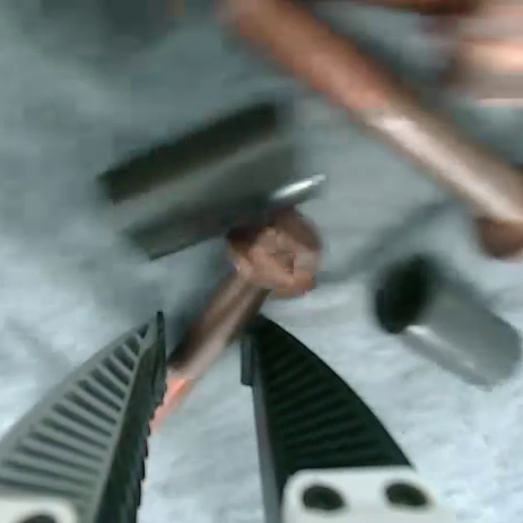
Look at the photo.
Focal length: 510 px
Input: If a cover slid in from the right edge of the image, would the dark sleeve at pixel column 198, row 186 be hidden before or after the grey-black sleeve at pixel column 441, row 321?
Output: after
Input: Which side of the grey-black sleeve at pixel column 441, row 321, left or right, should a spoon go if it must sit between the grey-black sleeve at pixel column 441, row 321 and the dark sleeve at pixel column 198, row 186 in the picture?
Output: left
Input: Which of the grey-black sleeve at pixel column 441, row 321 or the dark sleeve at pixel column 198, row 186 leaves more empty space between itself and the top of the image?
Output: the grey-black sleeve
